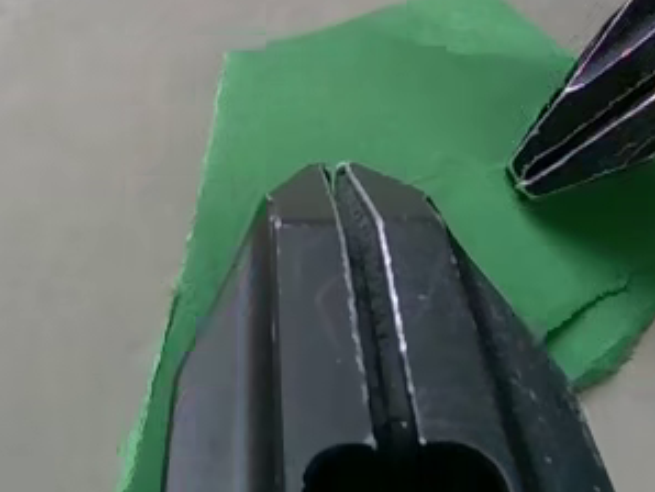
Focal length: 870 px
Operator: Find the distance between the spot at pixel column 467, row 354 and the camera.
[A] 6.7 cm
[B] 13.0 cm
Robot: A
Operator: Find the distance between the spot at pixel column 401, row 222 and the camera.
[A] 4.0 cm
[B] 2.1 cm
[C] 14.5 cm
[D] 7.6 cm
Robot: D
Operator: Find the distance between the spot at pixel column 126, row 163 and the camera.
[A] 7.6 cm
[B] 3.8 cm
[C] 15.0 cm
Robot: C
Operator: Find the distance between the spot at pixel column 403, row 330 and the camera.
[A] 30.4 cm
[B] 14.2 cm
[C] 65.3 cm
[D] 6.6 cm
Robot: D
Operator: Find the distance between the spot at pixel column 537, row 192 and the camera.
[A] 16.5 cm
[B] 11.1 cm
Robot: A
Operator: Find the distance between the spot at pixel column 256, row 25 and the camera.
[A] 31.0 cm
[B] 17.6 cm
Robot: B
